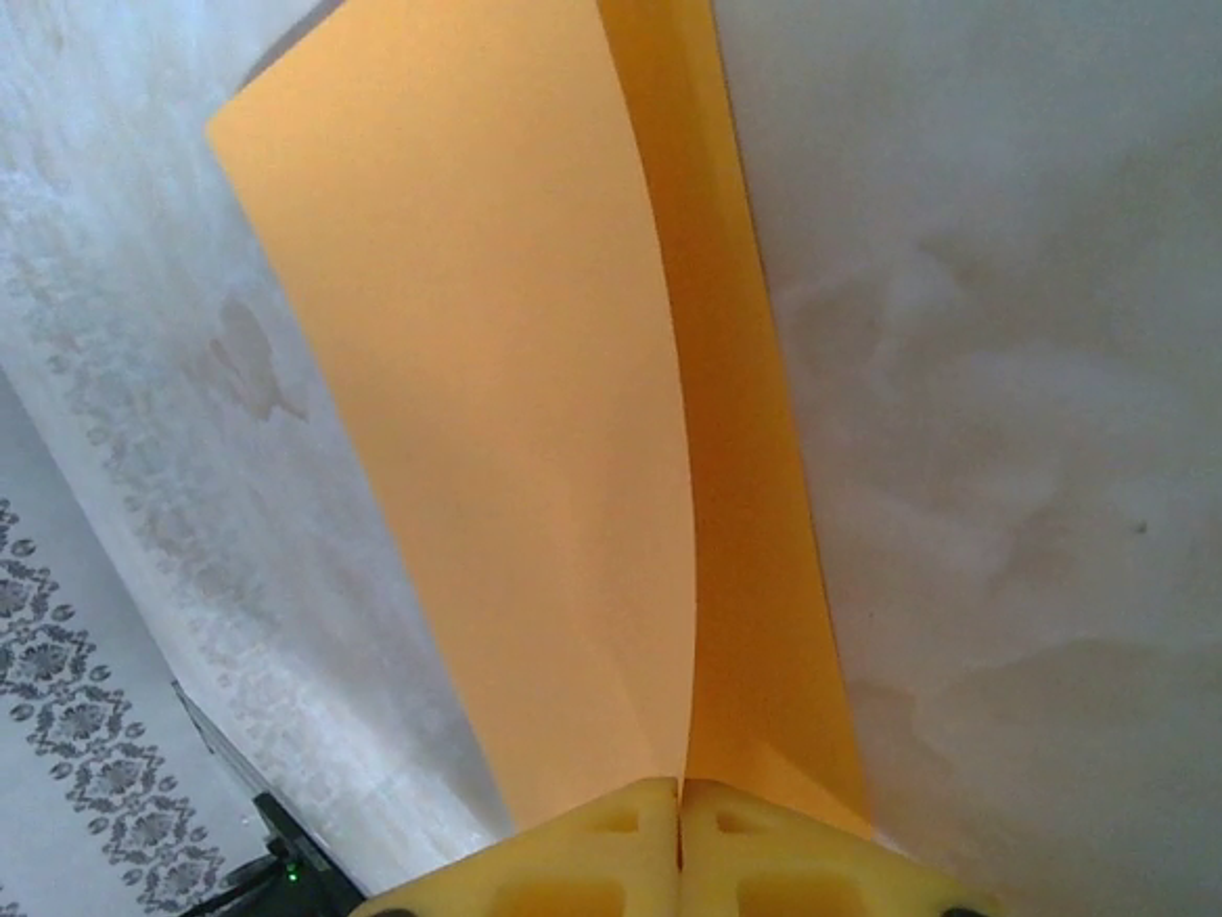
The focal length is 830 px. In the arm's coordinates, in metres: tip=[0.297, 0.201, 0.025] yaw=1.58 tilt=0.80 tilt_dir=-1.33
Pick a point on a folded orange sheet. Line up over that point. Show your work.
Folded orange sheet: pixel (503, 398)
Where the gripper would land: (756, 750)
Error right in the image ≈ -0.046 m
Error up in the image ≈ 0.032 m
Image right, in the arm's axes = (cos(yaw), sin(yaw)) = (cos(1.58), sin(1.58)) = (-0.009, 1.000)
Image up, in the arm's axes = (-sin(yaw), cos(yaw)) = (-1.000, -0.009)
Move = error right * image right + error up * image up = -0.046 * (-0.009, 1.000) + 0.032 * (-1.000, -0.009) = (-0.032, -0.046) m
Target = tip + move = (0.297, 0.201) + (-0.032, -0.046) = (0.265, 0.155) m
Length of the move = sqrt((-0.032)^2 + (-0.046)^2) = 0.056 m
Lined up already (within 0.02 m)? 0.056 >= 0.02, so no
